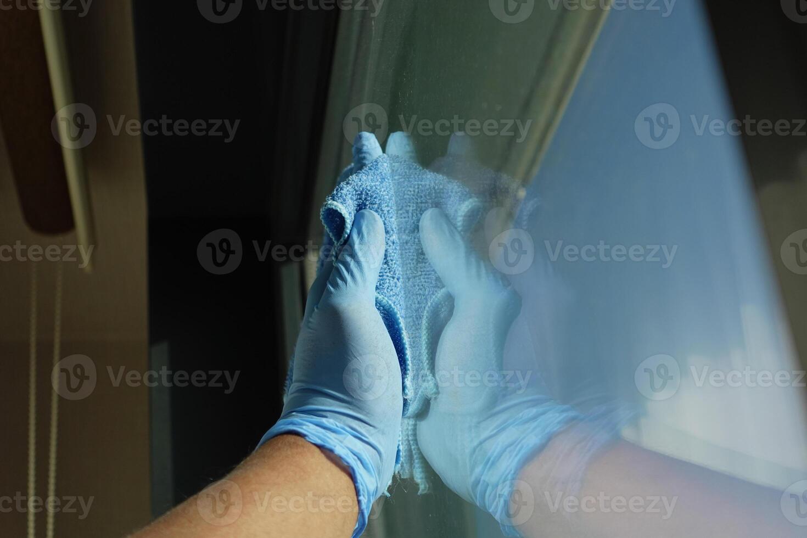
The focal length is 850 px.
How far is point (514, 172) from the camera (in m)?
0.417
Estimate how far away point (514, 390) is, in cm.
40.7
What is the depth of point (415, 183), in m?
0.492
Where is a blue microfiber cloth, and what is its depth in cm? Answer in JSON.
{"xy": [403, 263], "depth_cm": 49.4}
